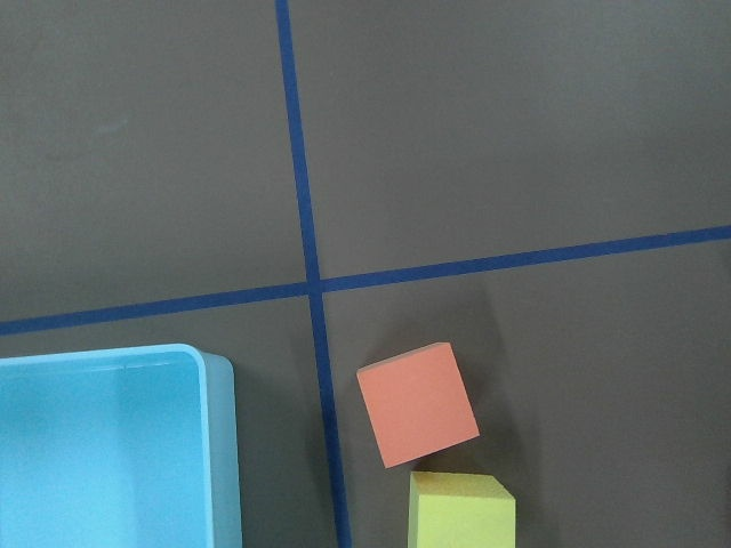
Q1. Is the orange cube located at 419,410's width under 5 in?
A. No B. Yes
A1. B

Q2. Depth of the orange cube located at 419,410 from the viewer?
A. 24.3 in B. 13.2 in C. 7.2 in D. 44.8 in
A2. B

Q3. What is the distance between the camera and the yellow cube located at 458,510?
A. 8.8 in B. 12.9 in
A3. B

